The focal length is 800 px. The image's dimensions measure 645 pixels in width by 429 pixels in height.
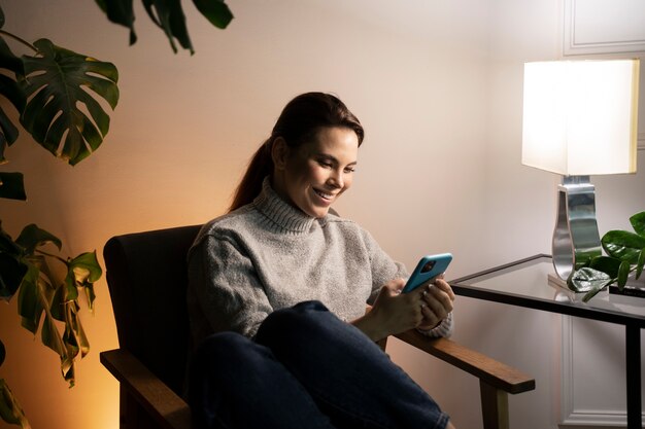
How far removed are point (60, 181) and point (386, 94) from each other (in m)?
0.96

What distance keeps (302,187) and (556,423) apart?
136 cm

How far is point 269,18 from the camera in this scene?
82.9 inches

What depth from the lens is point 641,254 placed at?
1899mm

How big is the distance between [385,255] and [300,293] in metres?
0.31

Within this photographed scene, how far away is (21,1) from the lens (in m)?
1.78

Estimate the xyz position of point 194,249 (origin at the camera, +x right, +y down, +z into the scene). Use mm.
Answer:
(-271, 74, 1680)

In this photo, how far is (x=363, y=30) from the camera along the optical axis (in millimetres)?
2260

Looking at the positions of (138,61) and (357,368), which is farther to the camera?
(138,61)

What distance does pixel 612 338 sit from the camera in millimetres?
2436

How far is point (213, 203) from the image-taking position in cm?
212

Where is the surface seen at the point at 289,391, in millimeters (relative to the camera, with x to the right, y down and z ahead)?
(-52, 273, 1227)

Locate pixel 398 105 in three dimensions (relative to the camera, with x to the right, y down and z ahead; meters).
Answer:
(0.22, -0.32, 2.36)

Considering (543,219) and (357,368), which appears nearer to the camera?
(357,368)

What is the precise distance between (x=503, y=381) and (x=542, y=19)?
1.30 m

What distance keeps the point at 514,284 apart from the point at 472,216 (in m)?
0.47

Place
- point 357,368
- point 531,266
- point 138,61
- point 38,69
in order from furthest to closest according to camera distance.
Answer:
point 531,266 → point 138,61 → point 38,69 → point 357,368

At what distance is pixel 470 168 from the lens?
2502mm

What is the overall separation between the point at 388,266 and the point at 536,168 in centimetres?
58

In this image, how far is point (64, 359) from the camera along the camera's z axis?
178 centimetres

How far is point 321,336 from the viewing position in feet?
4.33

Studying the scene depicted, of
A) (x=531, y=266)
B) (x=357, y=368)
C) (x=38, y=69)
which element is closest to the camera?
(x=357, y=368)

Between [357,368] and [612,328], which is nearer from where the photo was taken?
[357,368]
